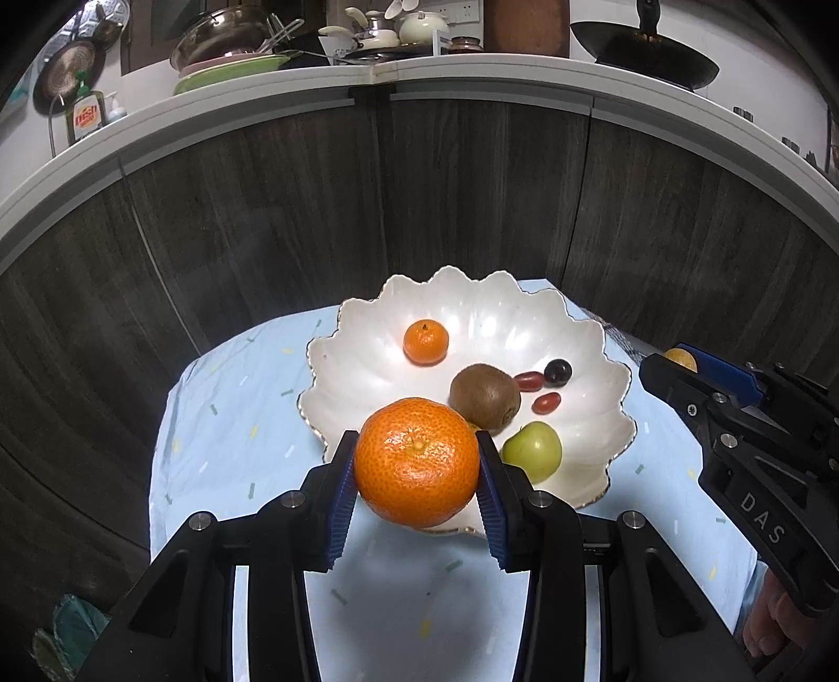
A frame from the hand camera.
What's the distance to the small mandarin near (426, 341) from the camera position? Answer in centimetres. roughly 31.9cm
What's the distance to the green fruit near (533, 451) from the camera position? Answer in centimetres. roughly 21.7cm
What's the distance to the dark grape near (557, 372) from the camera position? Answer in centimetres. roughly 28.8cm
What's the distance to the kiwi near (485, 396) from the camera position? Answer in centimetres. roughly 25.0cm
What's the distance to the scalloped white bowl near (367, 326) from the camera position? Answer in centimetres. roughly 32.3cm
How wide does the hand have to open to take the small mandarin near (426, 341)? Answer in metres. roughly 0.047m
